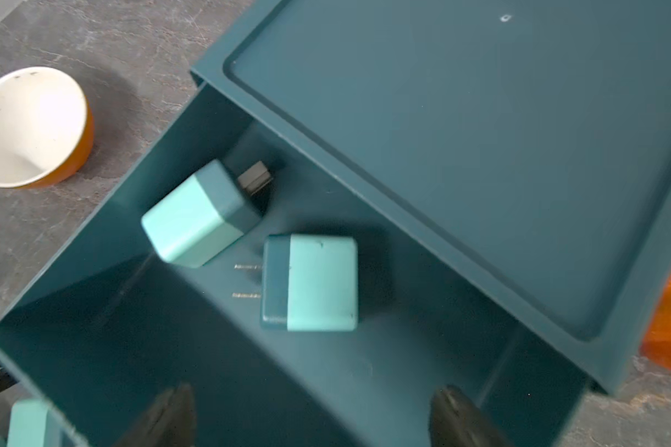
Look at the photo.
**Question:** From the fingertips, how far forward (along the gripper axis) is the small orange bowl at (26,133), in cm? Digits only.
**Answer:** 30.2

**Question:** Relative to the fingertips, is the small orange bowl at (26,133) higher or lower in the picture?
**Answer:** higher

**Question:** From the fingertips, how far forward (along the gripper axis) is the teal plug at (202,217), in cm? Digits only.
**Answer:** 8.2

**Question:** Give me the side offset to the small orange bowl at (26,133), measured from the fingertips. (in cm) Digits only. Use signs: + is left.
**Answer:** +29.7

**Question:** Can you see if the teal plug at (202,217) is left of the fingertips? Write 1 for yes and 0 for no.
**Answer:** 1

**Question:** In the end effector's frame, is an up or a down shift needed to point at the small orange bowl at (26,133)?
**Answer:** down

